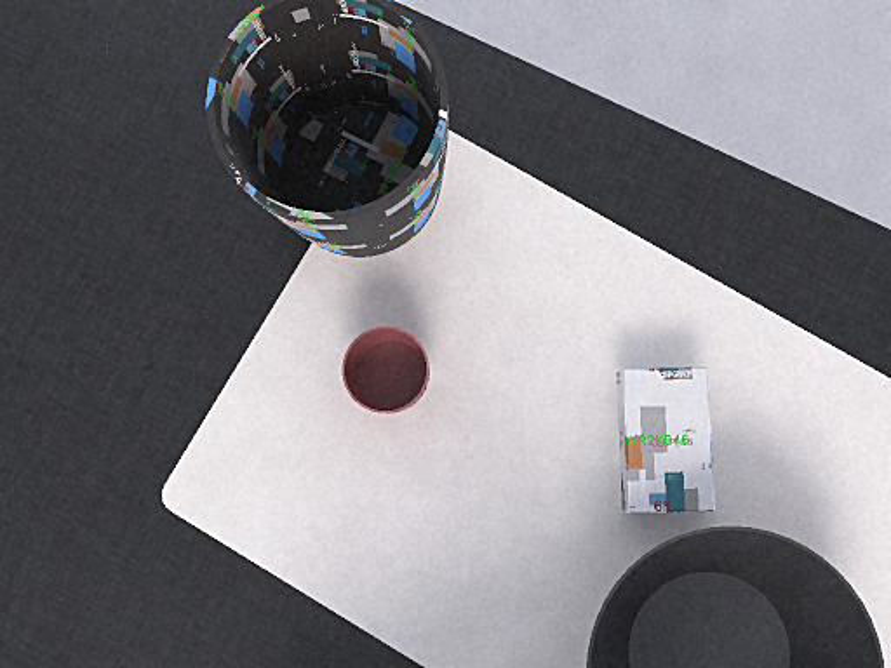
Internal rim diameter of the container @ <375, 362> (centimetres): 4
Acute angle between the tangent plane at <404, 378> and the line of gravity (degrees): 90
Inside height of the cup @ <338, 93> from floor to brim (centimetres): 11
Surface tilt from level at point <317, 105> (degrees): 84
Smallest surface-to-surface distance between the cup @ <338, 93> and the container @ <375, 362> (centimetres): 4
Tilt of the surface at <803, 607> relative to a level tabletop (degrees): 63
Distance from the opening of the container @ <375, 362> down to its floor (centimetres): 3
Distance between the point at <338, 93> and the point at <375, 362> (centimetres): 13
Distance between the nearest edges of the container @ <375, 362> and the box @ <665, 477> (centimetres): 9
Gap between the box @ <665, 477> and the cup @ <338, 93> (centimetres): 12
